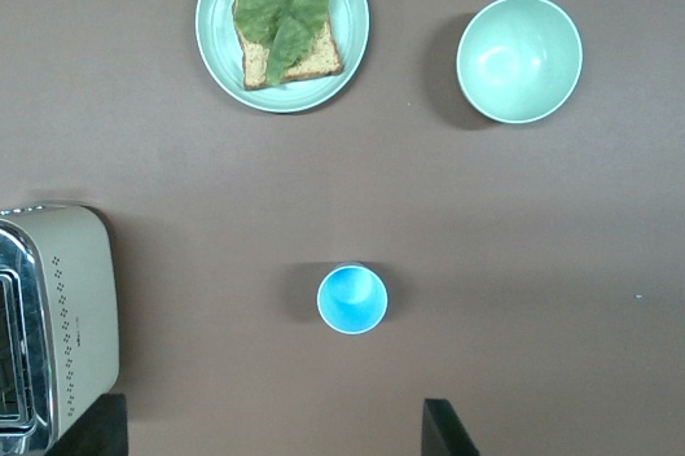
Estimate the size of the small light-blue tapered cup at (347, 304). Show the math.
Real size ≈ 8.3 cm
Opposite edges: (328, 324), (376, 275)
Size in pixels = √((376 − 328)² + (324 − 275)²) = 69 px
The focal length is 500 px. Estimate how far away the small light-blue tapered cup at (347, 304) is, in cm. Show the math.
Distance = focal length × real size / size in pixels = 500 × 8.3 / 69 = 60.1 cm
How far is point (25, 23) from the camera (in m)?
0.602
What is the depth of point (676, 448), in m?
0.655
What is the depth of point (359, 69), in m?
0.601
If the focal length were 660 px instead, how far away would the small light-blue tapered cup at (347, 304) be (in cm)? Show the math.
Distance = focal length × real size / size in pixels = 660 × 8.3 / 69 = 79.4 cm
